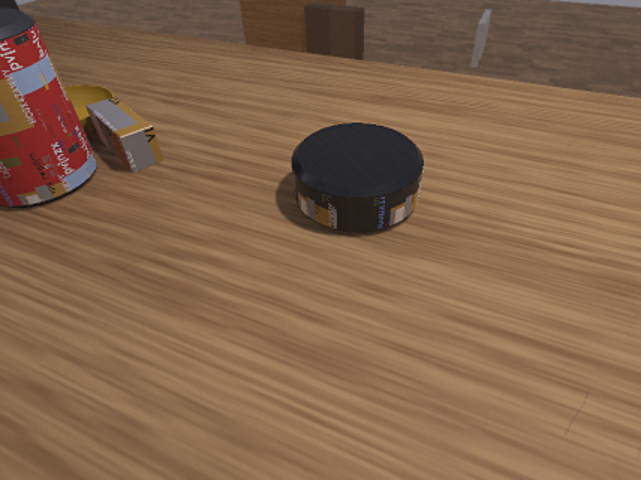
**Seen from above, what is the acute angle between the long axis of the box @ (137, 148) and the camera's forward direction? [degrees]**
39

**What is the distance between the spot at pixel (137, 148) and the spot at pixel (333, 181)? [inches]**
6.3

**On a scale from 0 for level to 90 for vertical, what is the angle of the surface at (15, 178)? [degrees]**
90

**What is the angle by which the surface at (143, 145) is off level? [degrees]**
90

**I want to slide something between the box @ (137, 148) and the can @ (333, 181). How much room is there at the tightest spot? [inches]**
4.4

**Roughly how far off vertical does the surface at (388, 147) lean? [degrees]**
90

